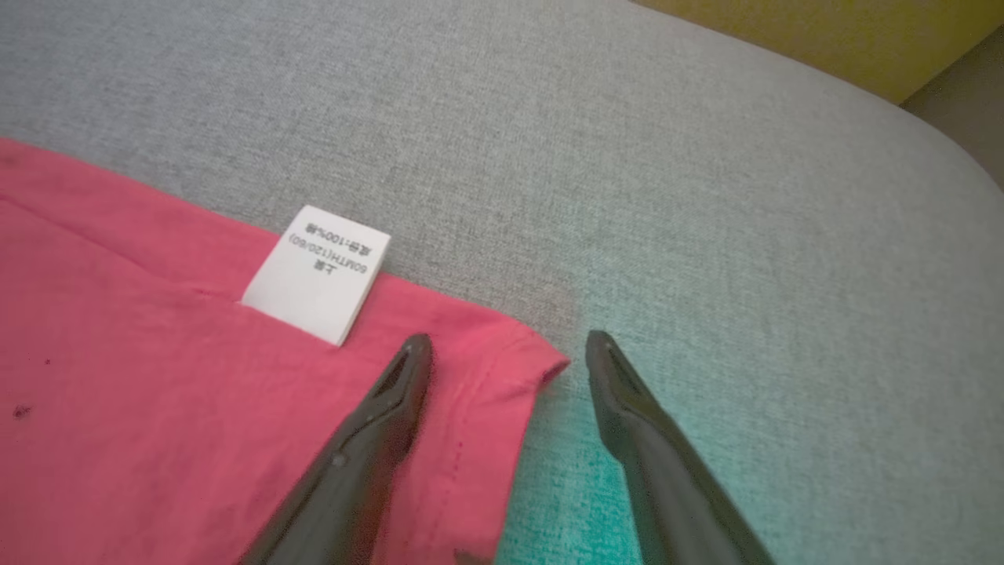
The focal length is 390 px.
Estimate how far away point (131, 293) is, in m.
0.093
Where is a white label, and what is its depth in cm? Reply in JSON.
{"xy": [318, 273], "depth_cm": 9.9}
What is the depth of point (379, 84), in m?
0.135
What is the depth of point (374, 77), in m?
0.136
